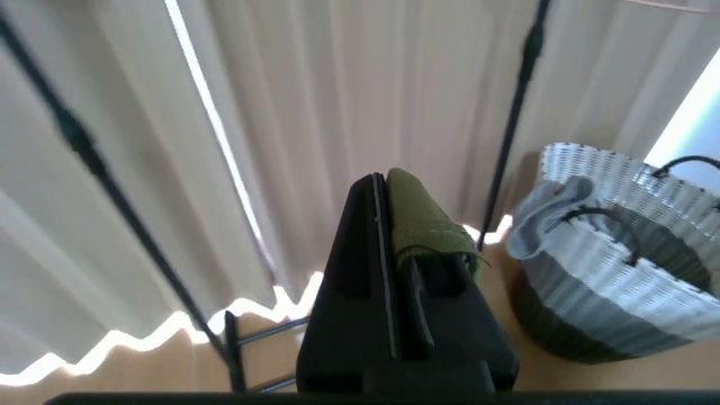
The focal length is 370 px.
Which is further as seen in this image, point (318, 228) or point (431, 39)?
point (318, 228)

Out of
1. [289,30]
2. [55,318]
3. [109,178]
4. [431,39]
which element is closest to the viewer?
[109,178]

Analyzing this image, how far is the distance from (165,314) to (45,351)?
0.336 meters

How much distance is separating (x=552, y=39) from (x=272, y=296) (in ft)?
3.328

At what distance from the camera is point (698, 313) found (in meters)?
0.672

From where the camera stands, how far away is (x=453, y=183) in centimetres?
109.5

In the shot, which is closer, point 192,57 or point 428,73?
point 192,57

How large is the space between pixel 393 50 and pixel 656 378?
1.086m

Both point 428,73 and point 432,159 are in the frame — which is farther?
point 432,159

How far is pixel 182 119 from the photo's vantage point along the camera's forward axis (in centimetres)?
68.8

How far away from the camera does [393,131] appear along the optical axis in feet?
2.793

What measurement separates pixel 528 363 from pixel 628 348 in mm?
250

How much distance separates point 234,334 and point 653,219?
3.982ft

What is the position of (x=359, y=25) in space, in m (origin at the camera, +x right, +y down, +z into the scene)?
(0.009, -0.333, 0.691)

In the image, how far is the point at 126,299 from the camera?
100.0 centimetres

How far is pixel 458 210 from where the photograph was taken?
119.3 centimetres

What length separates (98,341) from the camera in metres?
1.120

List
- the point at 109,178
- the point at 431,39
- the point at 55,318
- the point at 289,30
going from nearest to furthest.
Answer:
the point at 109,178, the point at 289,30, the point at 431,39, the point at 55,318

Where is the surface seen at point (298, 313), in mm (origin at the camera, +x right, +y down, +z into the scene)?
(-178, 355, 1161)

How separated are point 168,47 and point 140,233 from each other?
0.993 feet

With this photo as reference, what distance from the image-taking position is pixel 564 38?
2.782 feet

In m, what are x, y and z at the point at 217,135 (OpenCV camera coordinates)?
(-0.264, -0.127, 0.707)

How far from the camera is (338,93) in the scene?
79.3cm
